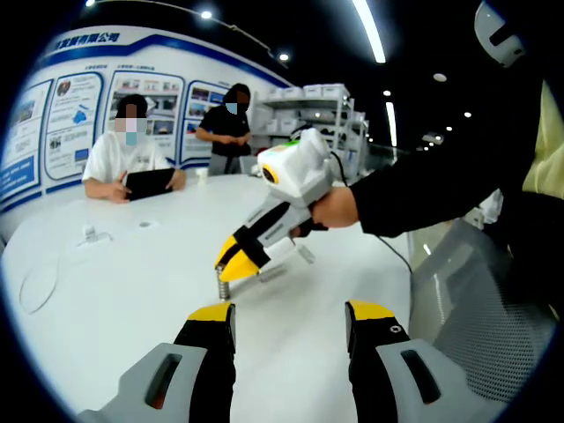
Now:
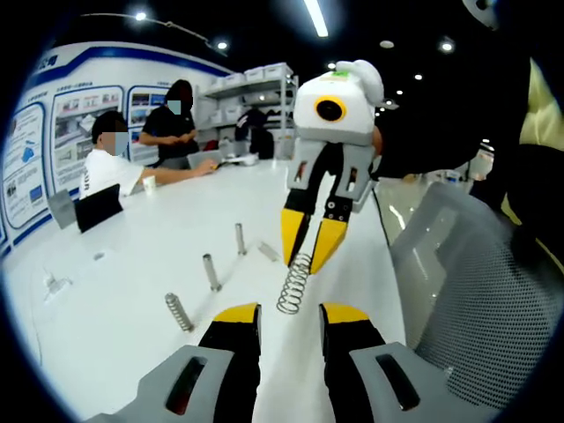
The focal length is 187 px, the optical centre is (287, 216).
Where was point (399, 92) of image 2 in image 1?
[449, 128]
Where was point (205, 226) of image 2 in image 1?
hidden
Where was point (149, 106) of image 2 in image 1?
[208, 102]
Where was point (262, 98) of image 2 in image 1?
[317, 115]
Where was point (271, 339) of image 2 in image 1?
[296, 321]
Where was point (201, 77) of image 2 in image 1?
[261, 84]
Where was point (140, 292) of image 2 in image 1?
[184, 261]
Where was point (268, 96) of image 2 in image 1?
[323, 114]
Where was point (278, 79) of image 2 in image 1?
[335, 100]
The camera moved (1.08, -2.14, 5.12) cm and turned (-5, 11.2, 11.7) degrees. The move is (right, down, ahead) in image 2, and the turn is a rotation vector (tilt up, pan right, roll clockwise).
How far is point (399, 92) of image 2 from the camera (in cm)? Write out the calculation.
Same point in image 1: (449, 128)
Lens distortion: too large to triangulate
Estimated depth ≈ 318.2 cm
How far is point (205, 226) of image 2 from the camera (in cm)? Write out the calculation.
Same point in image 1: hidden, so can't triangulate
Estimated depth ≈ 42.5 cm
